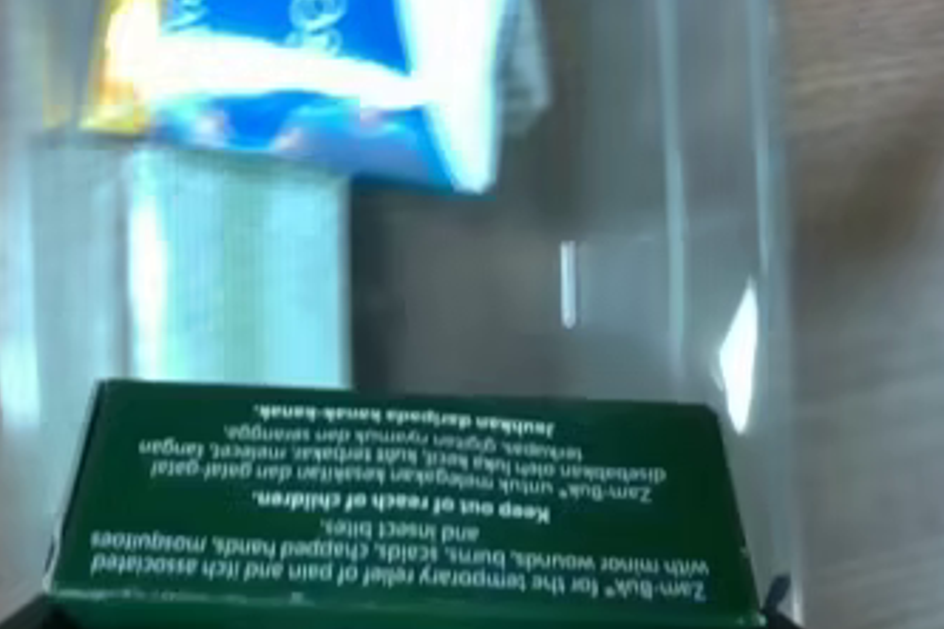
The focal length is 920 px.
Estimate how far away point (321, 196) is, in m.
0.222
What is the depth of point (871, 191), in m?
0.267
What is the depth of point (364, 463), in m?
0.086
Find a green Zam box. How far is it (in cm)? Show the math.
Position in the image: (409, 593)
Endpoints: (49, 582), (757, 610)
Size in the image = sqrt((757 - 49)^2 + (610 - 582)^2) = 709 px
Actual size ≈ 6.1 cm
Distance from the camera = focal length * actual size / size in the image = 920 * 6.1 / 709 = 7.9 cm
